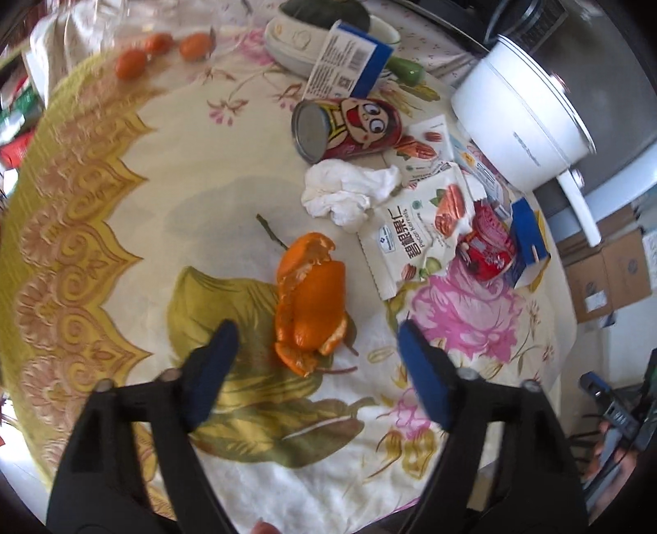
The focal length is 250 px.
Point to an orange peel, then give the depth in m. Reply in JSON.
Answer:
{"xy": [310, 304], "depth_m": 0.139}

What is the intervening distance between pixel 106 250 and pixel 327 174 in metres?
0.160

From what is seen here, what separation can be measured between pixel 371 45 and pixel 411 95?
6.60 inches

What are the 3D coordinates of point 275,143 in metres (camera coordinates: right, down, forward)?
(-0.035, -0.095, 0.191)

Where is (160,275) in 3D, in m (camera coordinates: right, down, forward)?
(-0.096, 0.010, 0.133)

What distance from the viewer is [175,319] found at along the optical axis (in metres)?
0.128

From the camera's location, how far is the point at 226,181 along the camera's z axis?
0.166m

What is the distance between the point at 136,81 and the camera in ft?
0.556

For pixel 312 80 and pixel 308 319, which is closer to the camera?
pixel 308 319

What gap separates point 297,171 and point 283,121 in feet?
0.195

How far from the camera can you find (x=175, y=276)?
136 mm

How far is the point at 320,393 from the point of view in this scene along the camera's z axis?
0.459 ft

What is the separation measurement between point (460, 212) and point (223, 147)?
19.0 cm

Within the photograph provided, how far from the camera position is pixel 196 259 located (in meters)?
0.144

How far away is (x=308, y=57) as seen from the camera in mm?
197

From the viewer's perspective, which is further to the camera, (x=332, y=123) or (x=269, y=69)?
(x=269, y=69)

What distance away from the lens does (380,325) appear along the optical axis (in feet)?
0.550

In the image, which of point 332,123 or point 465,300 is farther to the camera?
point 465,300
